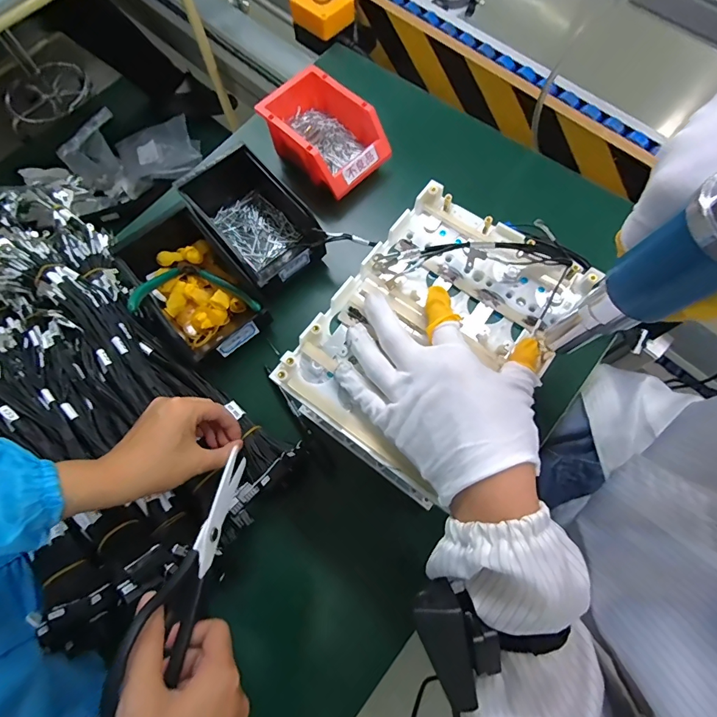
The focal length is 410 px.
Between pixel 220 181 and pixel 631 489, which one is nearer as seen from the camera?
pixel 631 489

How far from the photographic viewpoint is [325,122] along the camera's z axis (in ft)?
1.897

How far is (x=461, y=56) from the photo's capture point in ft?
2.098

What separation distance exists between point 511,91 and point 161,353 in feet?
2.020

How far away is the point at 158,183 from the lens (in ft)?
4.433

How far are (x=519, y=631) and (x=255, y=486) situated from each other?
0.265m

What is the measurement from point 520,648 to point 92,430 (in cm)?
43.2

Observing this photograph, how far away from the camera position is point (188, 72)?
58.08 inches

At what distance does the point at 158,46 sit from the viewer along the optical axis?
144.5 centimetres

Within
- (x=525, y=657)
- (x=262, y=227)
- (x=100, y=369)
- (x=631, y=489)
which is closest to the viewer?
(x=525, y=657)

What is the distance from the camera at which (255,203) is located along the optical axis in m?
0.578

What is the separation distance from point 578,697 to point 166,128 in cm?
172.0

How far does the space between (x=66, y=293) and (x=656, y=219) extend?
21.08 inches

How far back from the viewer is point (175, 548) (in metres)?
0.361

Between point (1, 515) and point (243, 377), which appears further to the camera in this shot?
point (243, 377)

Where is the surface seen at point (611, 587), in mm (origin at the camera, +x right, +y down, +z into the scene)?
(186, 168, 305)

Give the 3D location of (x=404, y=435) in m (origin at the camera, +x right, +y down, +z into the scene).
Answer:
(0.033, 0.055, 0.298)

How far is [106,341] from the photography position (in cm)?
45.4

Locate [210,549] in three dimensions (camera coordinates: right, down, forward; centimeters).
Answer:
(-11.6, 14.9, 32.5)

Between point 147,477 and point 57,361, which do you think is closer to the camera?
point 147,477

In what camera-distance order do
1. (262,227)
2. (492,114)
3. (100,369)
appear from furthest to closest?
(492,114) → (262,227) → (100,369)

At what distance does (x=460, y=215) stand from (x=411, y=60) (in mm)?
500

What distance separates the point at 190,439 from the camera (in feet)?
1.252
